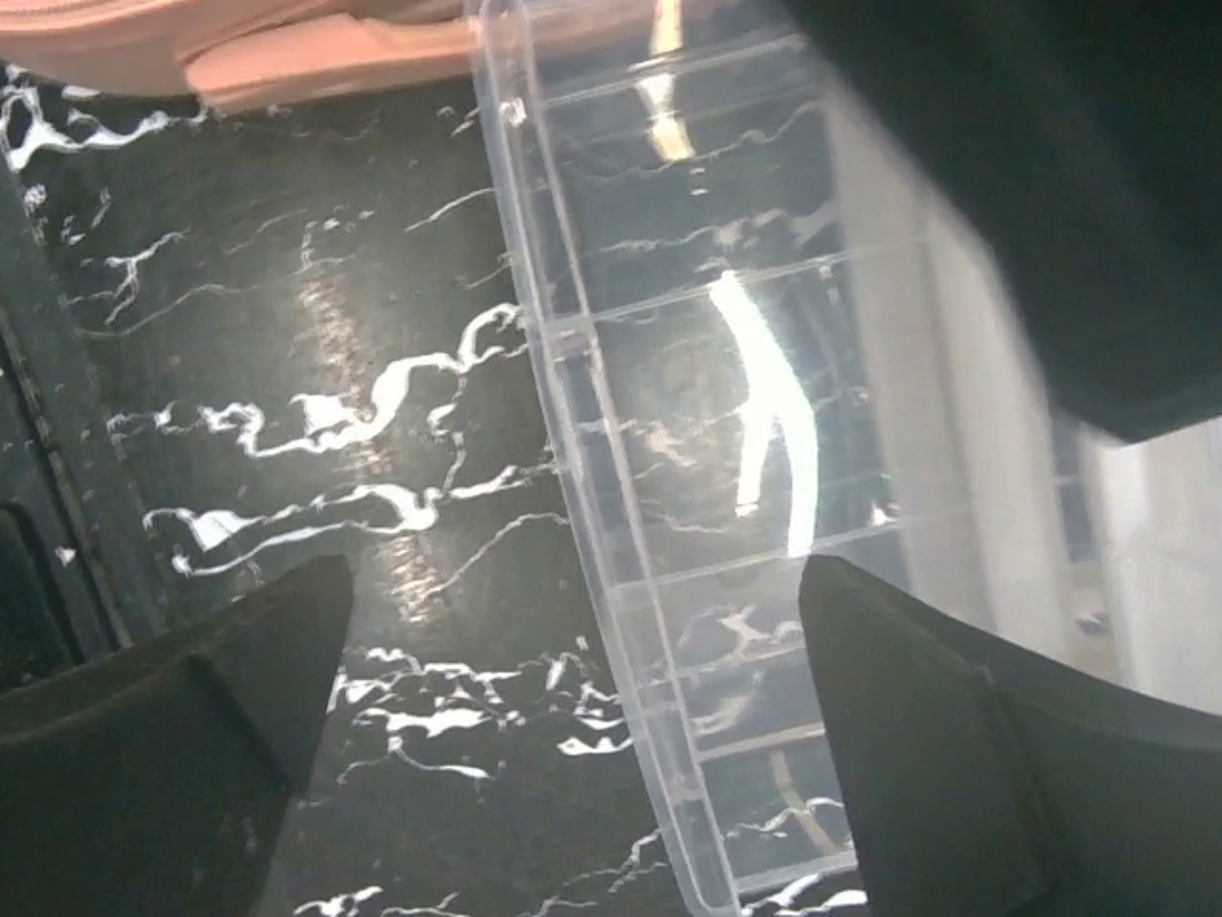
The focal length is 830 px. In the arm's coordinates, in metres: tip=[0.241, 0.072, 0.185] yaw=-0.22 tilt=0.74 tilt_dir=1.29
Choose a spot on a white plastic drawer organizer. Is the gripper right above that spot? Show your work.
White plastic drawer organizer: pixel (799, 409)
Going straight down, the gripper lands at: (549, 458)
Offset right in the image ~ 0.095 m
Offset up in the image ~ 0.018 m
Image right, in the arm's axes = (cos(yaw), sin(yaw)) = (cos(-0.22), sin(-0.22)) = (0.976, -0.218)
Image up, in the arm's axes = (-sin(yaw), cos(yaw)) = (0.218, 0.976)
Move = offset right * image right + offset up * image up = 0.095 * (0.976, -0.218) + 0.018 * (0.218, 0.976) = (0.097, -0.003) m
Goal = tip + move = (0.241, 0.072) + (0.097, -0.003) = (0.338, 0.069) m
Distance to move = sqrt(0.097**2 + (-0.003)**2) = 0.097 m
Lined up (within 0.02 m)? 0.097 >= 0.02, so no
